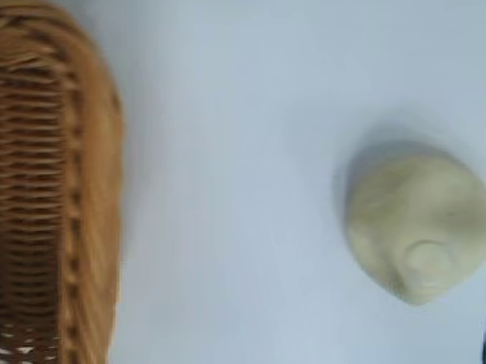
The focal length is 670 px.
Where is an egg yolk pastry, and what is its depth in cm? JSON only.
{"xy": [422, 221], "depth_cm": 25.7}
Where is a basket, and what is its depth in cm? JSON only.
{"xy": [84, 166], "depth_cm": 21.8}
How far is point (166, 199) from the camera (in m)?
0.316
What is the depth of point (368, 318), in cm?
31.4
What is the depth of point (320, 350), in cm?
32.0
